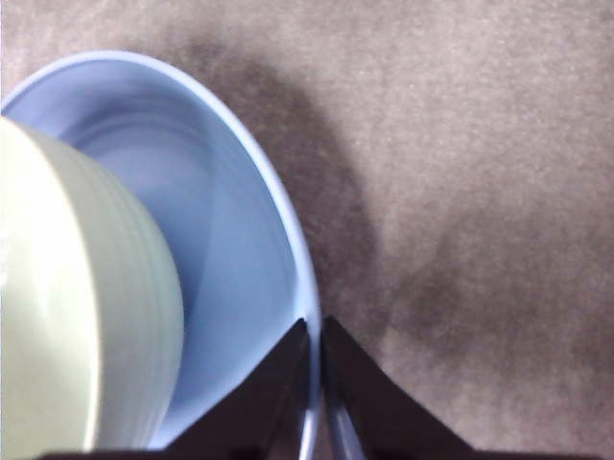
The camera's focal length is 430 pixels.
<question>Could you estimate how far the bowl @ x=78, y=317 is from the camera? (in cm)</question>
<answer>~16.6 cm</answer>
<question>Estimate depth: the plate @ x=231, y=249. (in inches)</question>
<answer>~5.8 in</answer>
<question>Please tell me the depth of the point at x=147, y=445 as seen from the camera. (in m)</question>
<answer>~0.127 m</answer>
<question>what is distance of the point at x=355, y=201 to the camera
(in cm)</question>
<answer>~13.3 cm</answer>
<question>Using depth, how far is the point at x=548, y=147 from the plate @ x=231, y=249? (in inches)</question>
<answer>~3.9 in</answer>
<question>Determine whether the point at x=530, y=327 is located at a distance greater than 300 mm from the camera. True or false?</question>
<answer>false</answer>
